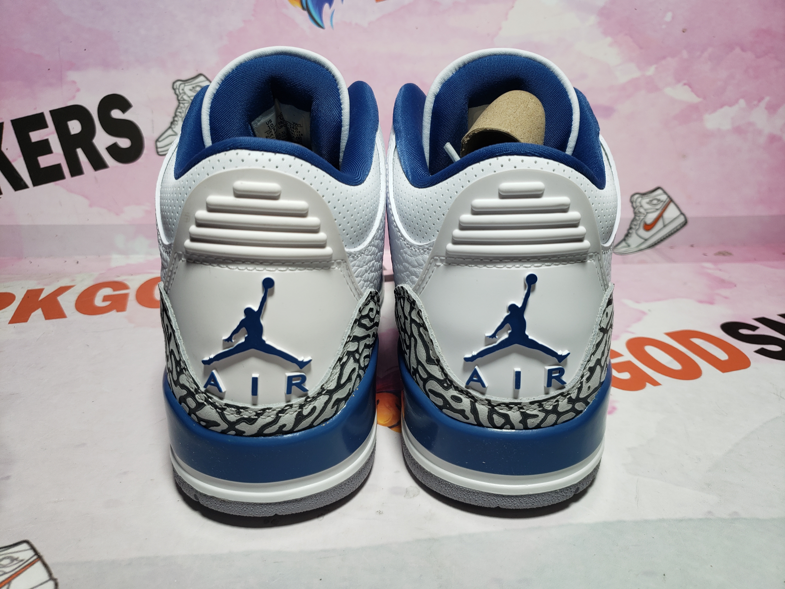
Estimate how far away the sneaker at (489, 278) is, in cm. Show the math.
Edge pixels: (504, 47), (504, 508)
True span across the line of sight ≈ 25.8 cm
Span in the image = 508 − 47 = 461 px
Focal length ≈ 590 px
Distance = focal length × true span ÷ span in the image = 590 × 25.8 ÷ 461 = 33.0 cm
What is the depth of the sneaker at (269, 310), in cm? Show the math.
Edge pixels: (269, 47), (269, 514)
True span across the line of sight ≈ 25.9 cm
Span in the image = 514 − 47 = 467 px
Distance = focal length × true span ÷ span in the image = 590 × 25.9 ÷ 467 = 32.7 cm
